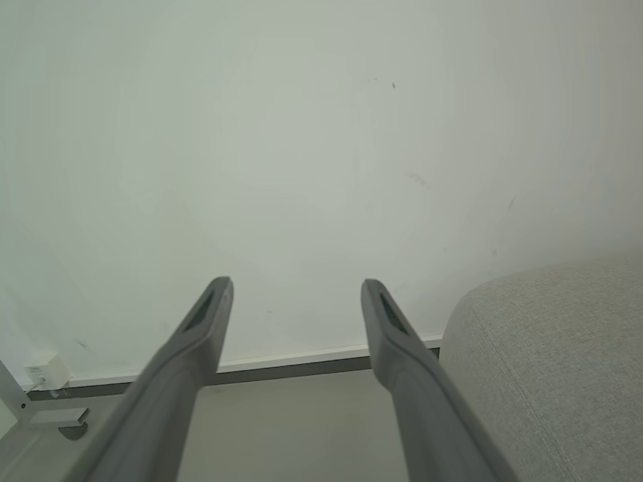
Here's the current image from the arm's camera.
nearer item, point [615, 437] vs point [319, 40] = point [615, 437]
measured distance point [615, 437] to point [308, 290] (millimeters) = 553
viewer distance to point [566, 51] (millimeters) = 533
distance camera to point [286, 123] (millimeters) = 599
camera depth of point [519, 171] (millimeters) = 603
